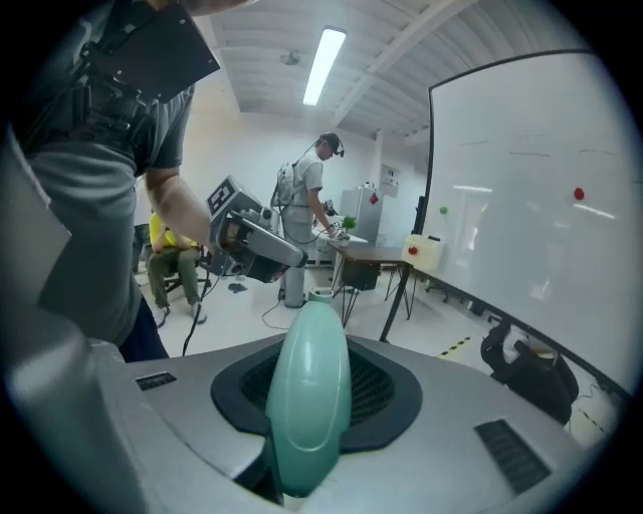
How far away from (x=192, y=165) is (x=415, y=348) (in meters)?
4.74

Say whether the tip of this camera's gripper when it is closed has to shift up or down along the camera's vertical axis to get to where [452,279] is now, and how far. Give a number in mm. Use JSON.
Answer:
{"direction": "down", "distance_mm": 57}

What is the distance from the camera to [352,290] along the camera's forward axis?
256.5 centimetres

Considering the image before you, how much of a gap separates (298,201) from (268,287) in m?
1.59

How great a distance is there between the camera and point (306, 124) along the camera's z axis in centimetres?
278.0

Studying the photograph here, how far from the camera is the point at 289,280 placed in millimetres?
1878

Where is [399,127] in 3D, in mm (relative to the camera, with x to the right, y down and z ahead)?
(1941, -2987, 2749)

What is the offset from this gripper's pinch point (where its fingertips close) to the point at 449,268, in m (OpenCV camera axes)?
(0.561, 0.012, 0.414)

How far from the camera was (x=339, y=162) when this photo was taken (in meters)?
3.15

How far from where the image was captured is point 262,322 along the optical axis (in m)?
1.60

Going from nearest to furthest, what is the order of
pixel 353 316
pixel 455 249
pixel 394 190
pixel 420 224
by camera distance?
pixel 455 249 → pixel 420 224 → pixel 353 316 → pixel 394 190

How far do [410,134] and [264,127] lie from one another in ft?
11.34

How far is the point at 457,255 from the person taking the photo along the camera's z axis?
0.49 metres

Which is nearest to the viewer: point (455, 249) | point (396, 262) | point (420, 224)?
point (455, 249)

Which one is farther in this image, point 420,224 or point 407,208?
point 407,208

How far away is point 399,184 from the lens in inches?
134.36

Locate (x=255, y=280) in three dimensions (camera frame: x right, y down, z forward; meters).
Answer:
(-1.123, 0.497, 2.611)

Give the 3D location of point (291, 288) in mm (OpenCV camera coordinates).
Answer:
(-331, 453, 1889)

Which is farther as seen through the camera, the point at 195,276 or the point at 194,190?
the point at 194,190

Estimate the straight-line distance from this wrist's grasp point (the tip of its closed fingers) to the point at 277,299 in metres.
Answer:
2.17

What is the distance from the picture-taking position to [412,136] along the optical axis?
2846 mm

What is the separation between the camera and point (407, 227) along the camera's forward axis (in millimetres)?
3822

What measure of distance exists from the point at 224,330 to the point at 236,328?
0.13 metres

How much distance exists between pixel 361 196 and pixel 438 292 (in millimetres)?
2615

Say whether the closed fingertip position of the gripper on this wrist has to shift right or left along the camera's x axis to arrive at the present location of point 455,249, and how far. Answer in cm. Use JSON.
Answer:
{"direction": "right", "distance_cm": 57.6}

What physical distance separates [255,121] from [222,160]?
1080 mm

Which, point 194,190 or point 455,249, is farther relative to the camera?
point 194,190
